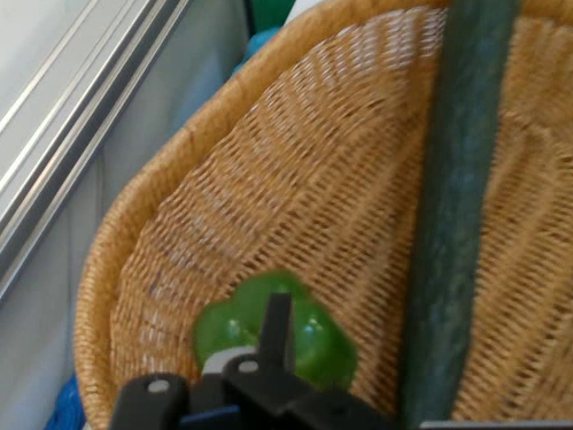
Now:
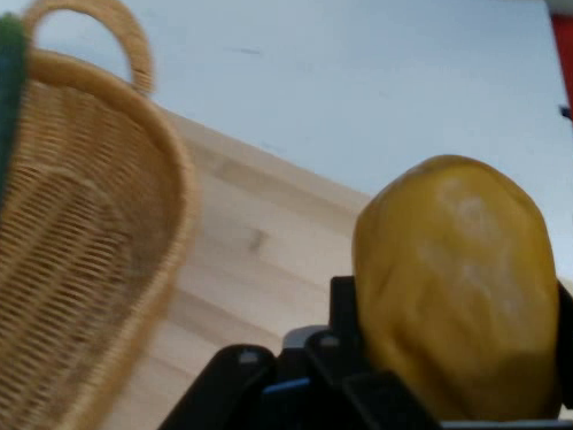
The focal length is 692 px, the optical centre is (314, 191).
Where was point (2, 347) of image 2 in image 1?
[481, 303]
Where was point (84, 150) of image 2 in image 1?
[537, 92]
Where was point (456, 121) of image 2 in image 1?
out of view
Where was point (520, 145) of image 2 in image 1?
out of view
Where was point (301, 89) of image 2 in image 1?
out of view
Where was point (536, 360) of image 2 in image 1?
out of view
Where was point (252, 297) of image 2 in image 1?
out of view
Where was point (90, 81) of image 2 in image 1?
out of view
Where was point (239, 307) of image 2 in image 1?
out of view
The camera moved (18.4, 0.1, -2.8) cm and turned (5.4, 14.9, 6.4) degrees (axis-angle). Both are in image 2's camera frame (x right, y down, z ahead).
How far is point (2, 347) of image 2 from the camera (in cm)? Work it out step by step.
In image 1: (481, 303)
Lens distortion: small
Corrected for the turn = (481, 303) rotated by (-5.4, -14.9, -6.4) degrees = (314, 358)
Parallax in x = 314 - 2 = 312 px
Pixels from centre = 314 - 314 = 0 px
Depth = (focal length × move right - pixels from centre × move ahead) / parallax = (692 × 18.4 - 0 × (-2.8)) / 312 = (12732.8 - 0) / 312 = 12732.8 / 312 = 40.8 cm
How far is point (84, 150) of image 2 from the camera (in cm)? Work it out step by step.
In image 1: (537, 92)
Lens distortion: small
Corrected for the turn = (537, 92) rotated by (-5.4, -14.9, -6.4) degrees = (341, 148)
Parallax in x = 341 - 84 = 257 px
Pixels from centre = 341 - 314 = 27 px
Depth = (focal length × move right - pixels from centre × move ahead) / parallax = (692 × 18.4 - 27 × (-2.8)) / 257 = (12732.8 - (-75.6)) / 257 = 12808.4 / 257 = 49.8 cm
